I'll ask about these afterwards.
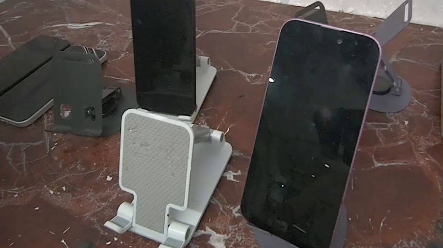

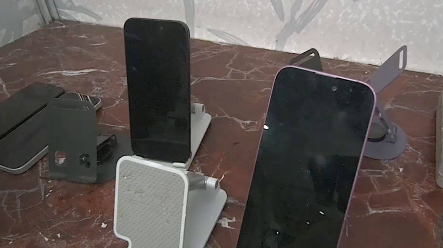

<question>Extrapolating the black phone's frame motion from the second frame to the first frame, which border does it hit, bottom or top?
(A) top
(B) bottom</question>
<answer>A</answer>
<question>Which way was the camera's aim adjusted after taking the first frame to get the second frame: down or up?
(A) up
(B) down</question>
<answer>A</answer>
